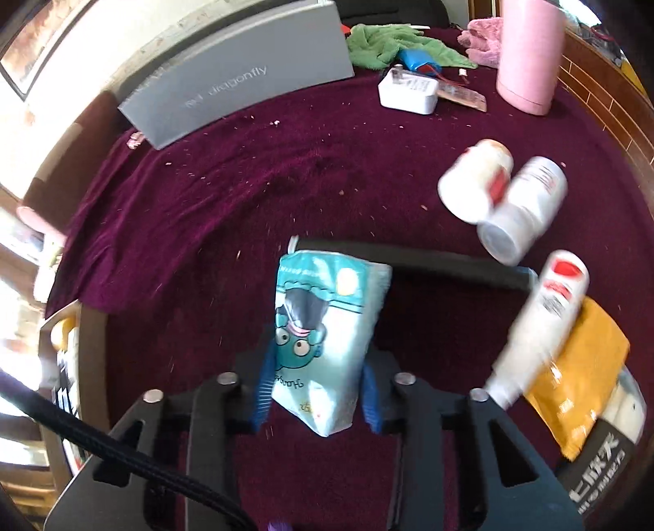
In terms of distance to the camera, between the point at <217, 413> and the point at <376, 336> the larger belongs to the point at <376, 336>.
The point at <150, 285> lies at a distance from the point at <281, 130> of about 18.5cm.
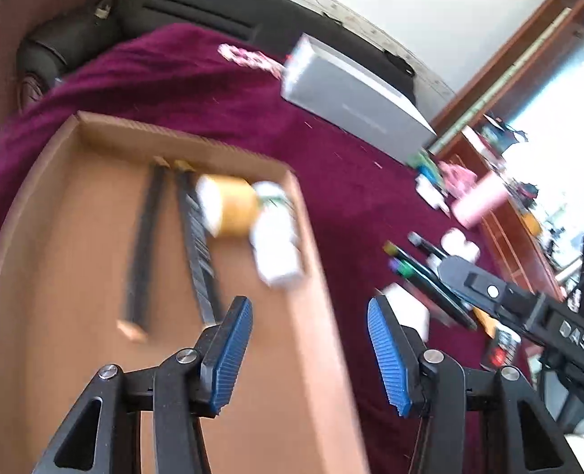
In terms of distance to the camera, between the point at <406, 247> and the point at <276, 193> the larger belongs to the point at <406, 247>.
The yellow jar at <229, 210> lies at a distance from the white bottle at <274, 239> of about 3.9cm.
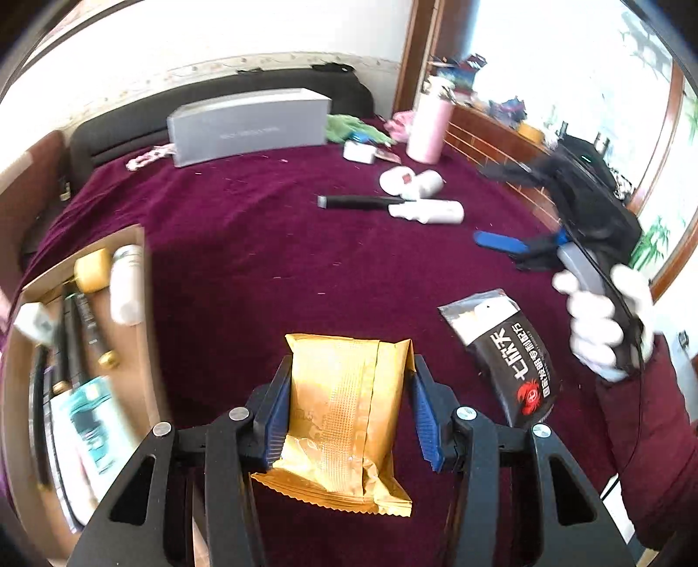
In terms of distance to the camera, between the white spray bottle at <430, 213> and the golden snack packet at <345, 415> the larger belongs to the white spray bottle.
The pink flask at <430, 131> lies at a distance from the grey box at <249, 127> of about 32.4cm.
